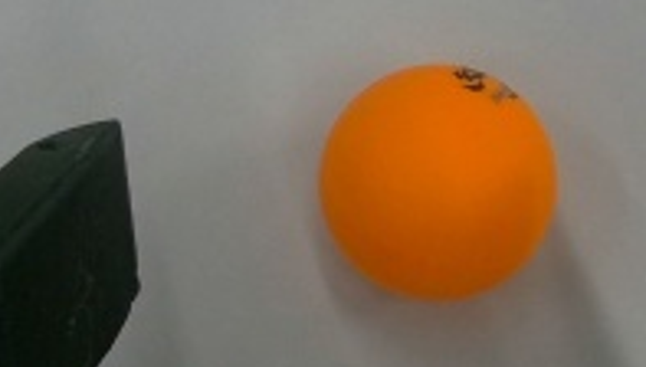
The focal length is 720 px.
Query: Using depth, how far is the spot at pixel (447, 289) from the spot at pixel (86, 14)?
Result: 0.100 m
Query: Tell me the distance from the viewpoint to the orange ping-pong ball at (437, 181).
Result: 0.106 m
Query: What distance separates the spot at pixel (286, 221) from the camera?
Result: 0.144 m
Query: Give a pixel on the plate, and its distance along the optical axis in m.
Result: I don't see any plate in this image.
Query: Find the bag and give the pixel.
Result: I can't spot any bag.
